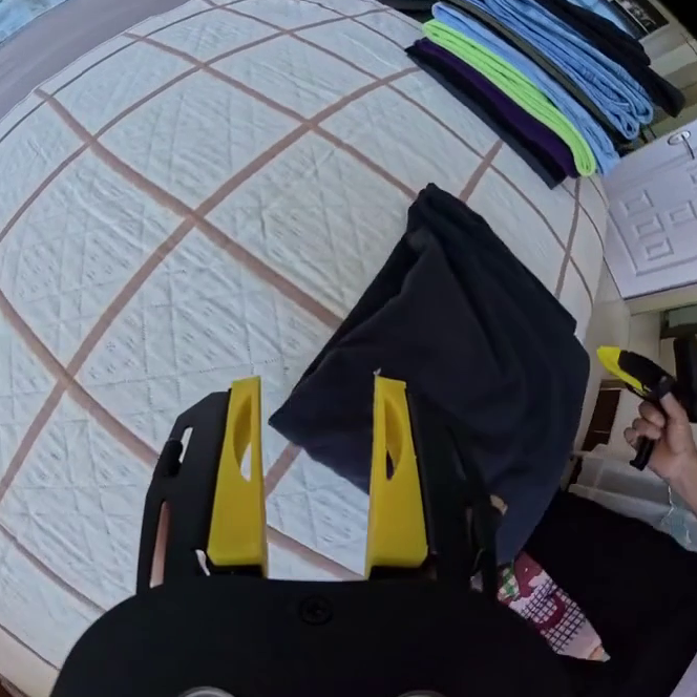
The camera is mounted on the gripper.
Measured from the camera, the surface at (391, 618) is 4.0 cm away.
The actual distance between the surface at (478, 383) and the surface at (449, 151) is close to 27.9 cm.
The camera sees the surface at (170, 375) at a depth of 17.8 cm.
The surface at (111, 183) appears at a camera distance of 18.0 cm.
